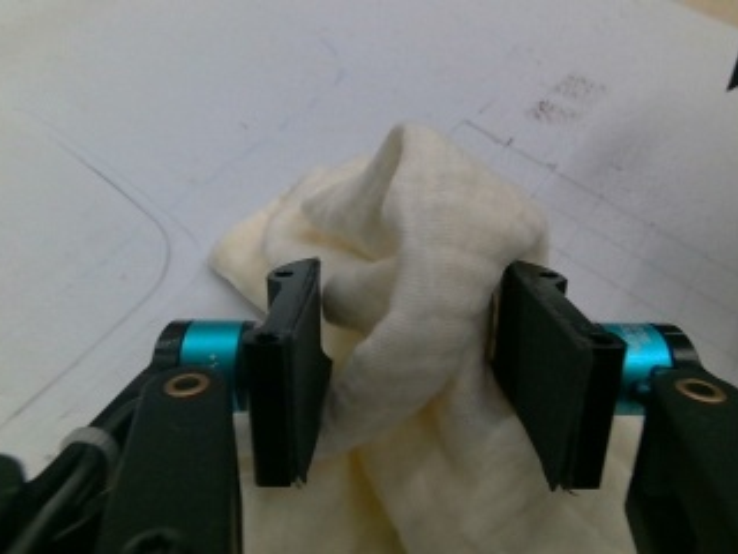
<question>Looking at this photo, what's the depth of the cream cloth at (427, 231)? (in cm)</question>
<answer>9.6 cm.</answer>
<question>What is the distance between the surface at (600, 100) and the cream cloth at (427, 231), measured point to point? (in cm)</question>
<answer>21.7 cm.</answer>
<question>Q: distance between the surface at (637, 109) and the surface at (162, 109)? (in cm)</question>
<answer>24.0 cm.</answer>
